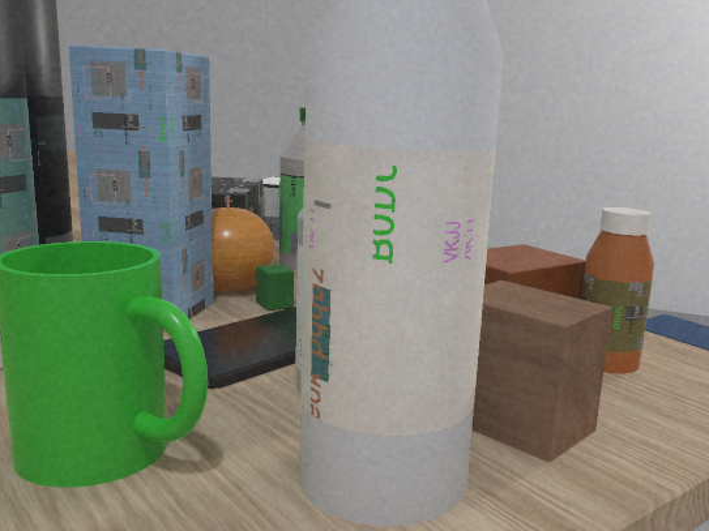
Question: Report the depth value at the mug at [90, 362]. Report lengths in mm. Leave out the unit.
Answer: 294

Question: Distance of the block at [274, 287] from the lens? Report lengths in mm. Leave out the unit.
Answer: 551

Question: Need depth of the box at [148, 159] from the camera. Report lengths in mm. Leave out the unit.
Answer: 475

